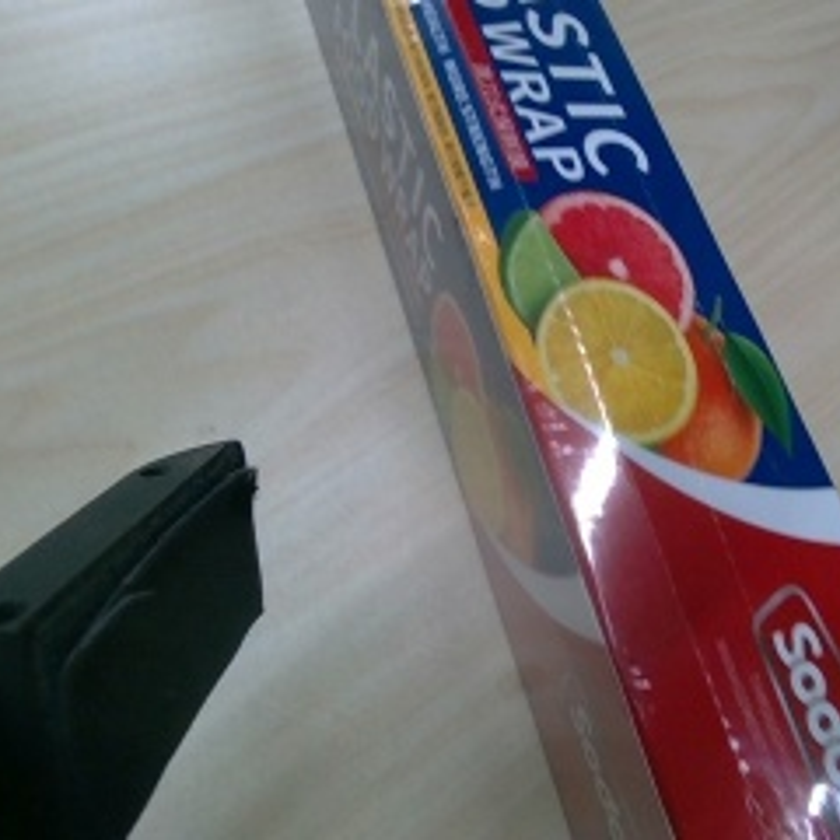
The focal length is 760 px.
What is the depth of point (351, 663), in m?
0.153
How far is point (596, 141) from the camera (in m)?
0.151
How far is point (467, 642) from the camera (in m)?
0.161
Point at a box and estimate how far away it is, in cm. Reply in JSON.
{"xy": [740, 719], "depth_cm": 11.6}
